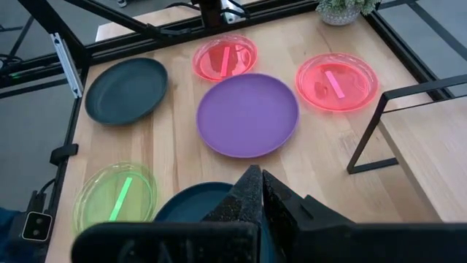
**Question:** What's the left-right separation from the fingertips to the neon green plate @ (117, 196)?
**Answer:** left by 0.222 m

**Question:** Where is the pink-red plate @ (336, 79) left-right relative to the gripper fingers, and how far?
**Answer:** right by 0.197 m

**Question:** Quick check: fingertips to the neon green plate @ (117, 196), along the approach axis, how far?
**Answer:** 0.260 m

**Question:** What's the vertical misalignment between the gripper heading and the neon green plate @ (117, 196), seen in the wrist cam?
**Answer:** down by 0.200 m

**Question:** After going 0.74 m forward, am I still short of the pink-red plate @ (336, 79)? (yes/no)
**Answer:** no

